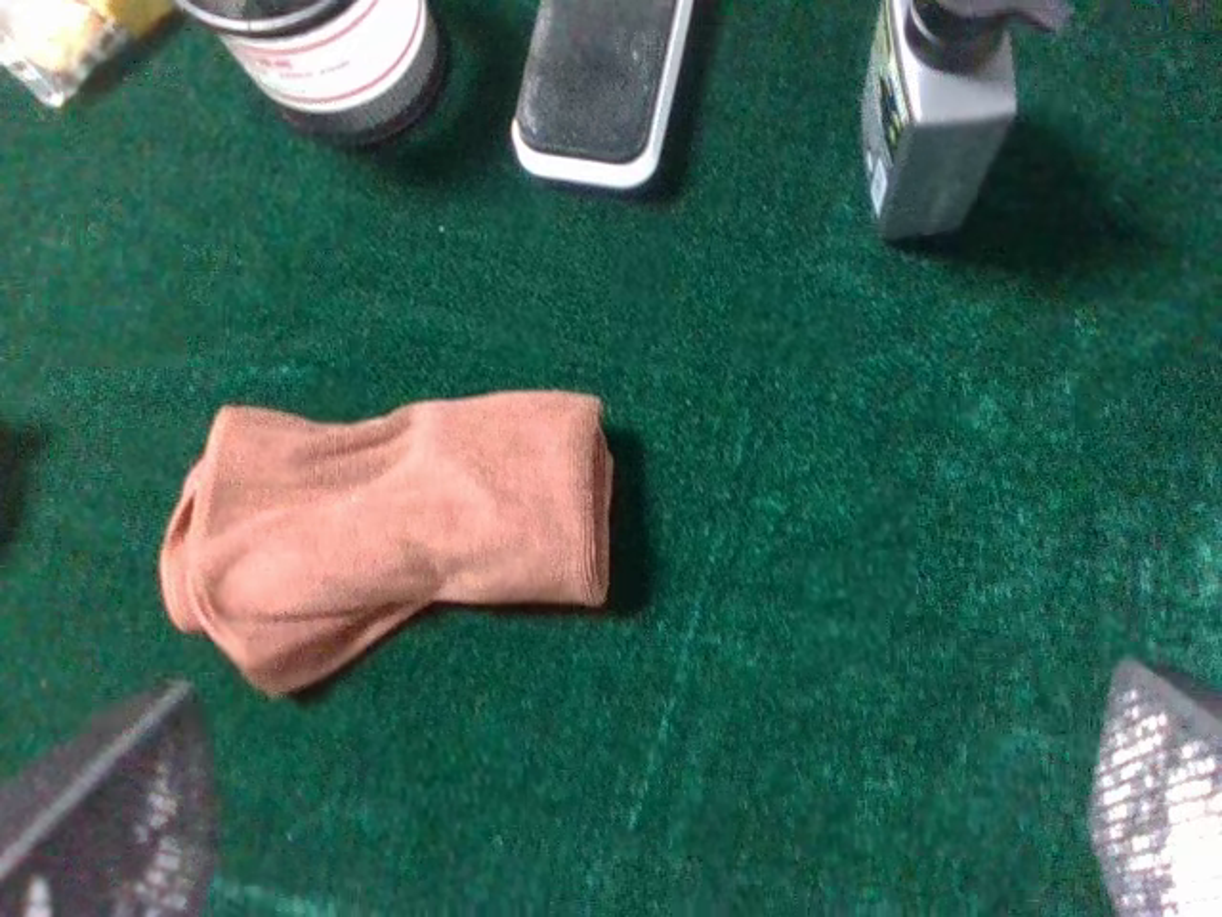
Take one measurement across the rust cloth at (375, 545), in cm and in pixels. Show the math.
Real size: about 17.9 cm
Opposite edges: (162, 557), (610, 532)
Size in the image = sqrt((610 - 162)^2 + (557 - 532)^2) = 449 px
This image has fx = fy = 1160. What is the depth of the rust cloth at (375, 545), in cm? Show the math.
Depth = focal length * real size / size in the image = 1160 * 17.9 / 449 = 46.2 cm
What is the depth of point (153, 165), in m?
0.52
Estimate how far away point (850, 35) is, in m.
0.50
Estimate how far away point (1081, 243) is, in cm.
47.1
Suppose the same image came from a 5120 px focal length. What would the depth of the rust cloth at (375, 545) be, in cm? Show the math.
Depth = focal length * real size / size in the image = 5120 * 17.9 / 449 = 204.1 cm
